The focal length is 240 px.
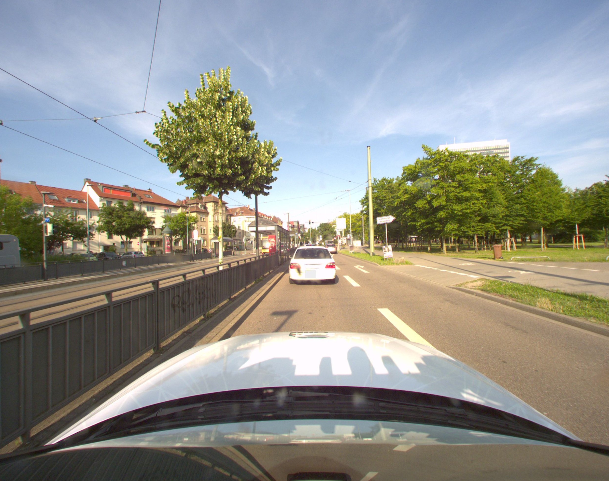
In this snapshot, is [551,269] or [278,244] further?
[278,244]

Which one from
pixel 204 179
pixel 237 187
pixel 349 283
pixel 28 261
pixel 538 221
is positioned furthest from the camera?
pixel 538 221

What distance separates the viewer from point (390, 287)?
8.24m

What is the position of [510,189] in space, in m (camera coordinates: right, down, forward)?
(18.60, -4.52, 21.45)

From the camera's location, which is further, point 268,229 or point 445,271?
point 268,229

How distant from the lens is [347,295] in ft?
23.4

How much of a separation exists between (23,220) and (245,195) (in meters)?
26.5

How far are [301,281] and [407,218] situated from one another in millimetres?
19758

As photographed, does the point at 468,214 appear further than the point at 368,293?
Yes

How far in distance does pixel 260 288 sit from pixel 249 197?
2902mm

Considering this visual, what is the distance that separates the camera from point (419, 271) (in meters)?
12.0

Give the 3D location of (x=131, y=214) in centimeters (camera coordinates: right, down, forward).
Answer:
(-3142, -465, 4329)

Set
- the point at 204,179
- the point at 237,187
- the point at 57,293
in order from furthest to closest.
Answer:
the point at 57,293, the point at 237,187, the point at 204,179

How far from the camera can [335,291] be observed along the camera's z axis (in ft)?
25.9

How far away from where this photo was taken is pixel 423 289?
7.70 m

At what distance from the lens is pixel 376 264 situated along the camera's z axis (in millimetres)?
16957

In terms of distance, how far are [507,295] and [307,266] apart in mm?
5759

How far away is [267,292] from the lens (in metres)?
7.59

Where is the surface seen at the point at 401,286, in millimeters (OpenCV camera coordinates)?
(3383, 1600, 8350)

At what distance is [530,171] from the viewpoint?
23.5m

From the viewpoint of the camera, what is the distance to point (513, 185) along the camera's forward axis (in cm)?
2479

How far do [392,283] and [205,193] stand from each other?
23.7ft

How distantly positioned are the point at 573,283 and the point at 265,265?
10.5m
